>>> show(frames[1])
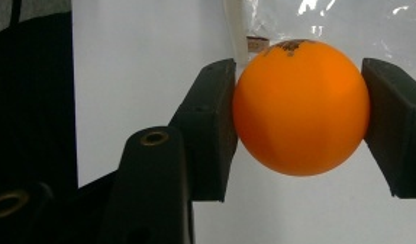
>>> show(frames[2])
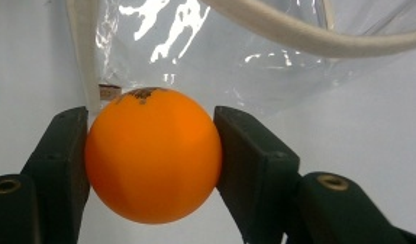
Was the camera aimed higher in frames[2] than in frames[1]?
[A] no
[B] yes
B
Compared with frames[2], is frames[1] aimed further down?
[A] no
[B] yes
B
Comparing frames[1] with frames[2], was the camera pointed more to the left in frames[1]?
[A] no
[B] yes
B
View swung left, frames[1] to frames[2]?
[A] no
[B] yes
A
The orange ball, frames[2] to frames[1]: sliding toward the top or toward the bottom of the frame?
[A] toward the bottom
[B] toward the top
B
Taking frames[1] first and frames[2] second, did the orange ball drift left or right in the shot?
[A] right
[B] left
B
